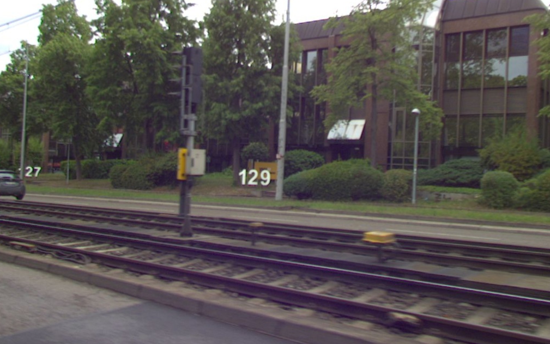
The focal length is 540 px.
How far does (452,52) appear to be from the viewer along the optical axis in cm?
3170

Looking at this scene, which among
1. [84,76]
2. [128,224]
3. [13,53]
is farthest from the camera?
[13,53]

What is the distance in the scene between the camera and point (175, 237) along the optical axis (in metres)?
10.4

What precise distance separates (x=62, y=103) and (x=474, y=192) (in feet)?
98.6

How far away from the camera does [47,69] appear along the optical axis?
38.8 meters

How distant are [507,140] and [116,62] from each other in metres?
24.5

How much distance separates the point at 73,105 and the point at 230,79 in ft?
47.6

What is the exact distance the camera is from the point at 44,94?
42033mm

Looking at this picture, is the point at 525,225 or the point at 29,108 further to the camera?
the point at 29,108

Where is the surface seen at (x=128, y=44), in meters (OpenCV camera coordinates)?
(-8.99, -7.62, 32.85)

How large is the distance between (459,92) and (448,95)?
27.8 inches

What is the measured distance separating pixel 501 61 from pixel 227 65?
15354mm

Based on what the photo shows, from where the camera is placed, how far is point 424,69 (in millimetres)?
34121

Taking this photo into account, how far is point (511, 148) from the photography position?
87.7 ft

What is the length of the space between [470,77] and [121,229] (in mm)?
24829

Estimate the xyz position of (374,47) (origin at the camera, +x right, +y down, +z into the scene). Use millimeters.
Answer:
(4984, -6087, 27254)

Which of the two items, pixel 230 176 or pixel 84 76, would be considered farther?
pixel 230 176

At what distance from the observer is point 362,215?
789 inches

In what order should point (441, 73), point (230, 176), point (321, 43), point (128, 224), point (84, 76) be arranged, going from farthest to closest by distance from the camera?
point (230, 176) → point (84, 76) → point (321, 43) → point (441, 73) → point (128, 224)

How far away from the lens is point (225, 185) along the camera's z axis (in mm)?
34407

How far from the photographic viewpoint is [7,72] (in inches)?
1919

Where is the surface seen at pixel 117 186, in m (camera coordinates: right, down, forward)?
(-10.98, 0.98, 37.60)

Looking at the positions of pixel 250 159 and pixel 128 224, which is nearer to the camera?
pixel 128 224
